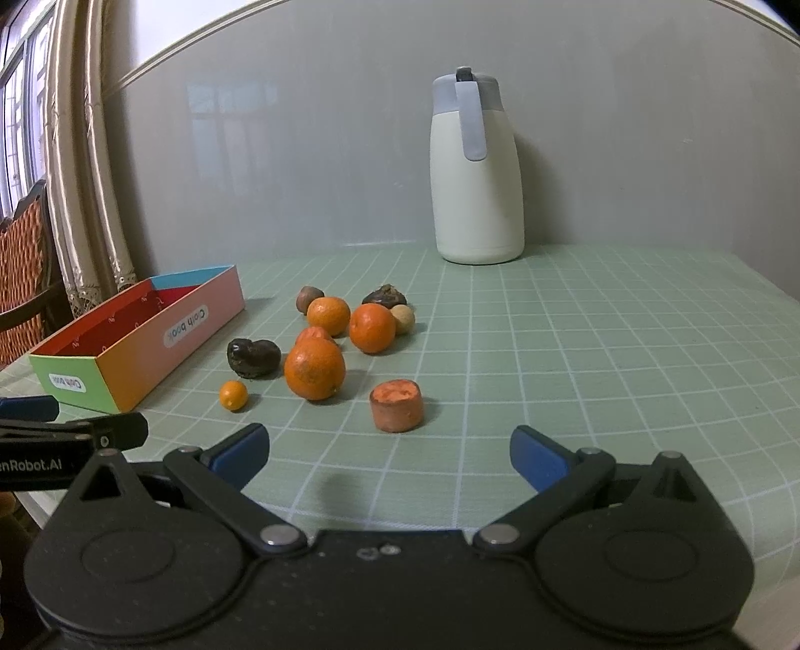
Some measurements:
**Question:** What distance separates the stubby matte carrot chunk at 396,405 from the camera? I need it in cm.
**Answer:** About 20.1 cm

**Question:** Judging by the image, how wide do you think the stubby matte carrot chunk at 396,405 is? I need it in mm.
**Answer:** About 29 mm

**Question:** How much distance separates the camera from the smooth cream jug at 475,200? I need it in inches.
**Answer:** About 17.3 in

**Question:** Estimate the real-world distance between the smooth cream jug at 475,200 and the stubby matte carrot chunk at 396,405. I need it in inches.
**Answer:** About 13.2 in

